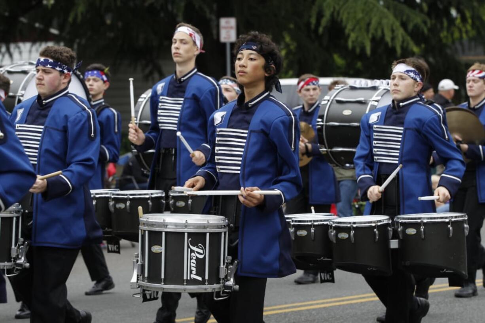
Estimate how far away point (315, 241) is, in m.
13.261
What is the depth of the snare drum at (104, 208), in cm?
1552.3
